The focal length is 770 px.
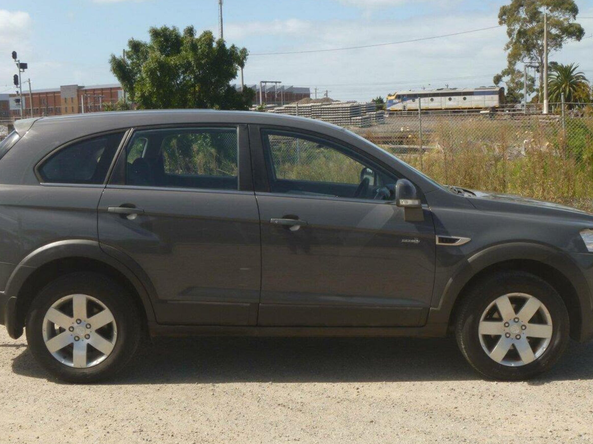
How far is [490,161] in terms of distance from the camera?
549 inches

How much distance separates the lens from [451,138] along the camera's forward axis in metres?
14.5

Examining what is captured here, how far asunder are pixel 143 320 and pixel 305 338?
162cm

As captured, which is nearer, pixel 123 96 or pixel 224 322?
pixel 224 322

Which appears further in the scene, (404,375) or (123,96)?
(123,96)

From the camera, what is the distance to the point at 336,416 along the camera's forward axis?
461cm

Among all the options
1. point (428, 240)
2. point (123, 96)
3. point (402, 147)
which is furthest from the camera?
point (123, 96)

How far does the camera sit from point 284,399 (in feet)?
16.1

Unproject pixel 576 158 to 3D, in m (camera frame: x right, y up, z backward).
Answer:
(4.89, 1.12, -13.35)

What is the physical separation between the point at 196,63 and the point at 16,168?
18652 millimetres

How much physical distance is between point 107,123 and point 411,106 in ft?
221

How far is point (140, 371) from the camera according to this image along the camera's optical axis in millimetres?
5495

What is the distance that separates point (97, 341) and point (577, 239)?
3293 mm

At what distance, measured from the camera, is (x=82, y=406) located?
479 cm

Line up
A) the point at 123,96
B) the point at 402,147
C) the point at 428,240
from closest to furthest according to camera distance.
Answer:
the point at 428,240
the point at 402,147
the point at 123,96

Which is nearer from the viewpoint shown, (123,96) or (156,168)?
(156,168)

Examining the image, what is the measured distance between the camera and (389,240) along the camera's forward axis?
5.03m

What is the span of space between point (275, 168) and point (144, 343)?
2.03m

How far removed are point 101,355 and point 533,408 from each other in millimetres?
2811

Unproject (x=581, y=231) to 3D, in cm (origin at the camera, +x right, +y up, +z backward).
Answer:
(195, -7, -522)

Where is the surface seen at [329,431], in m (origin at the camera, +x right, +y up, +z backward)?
(0.19, -1.20, -4.37)

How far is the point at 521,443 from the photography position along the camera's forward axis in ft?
13.8

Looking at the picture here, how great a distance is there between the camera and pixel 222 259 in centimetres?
502
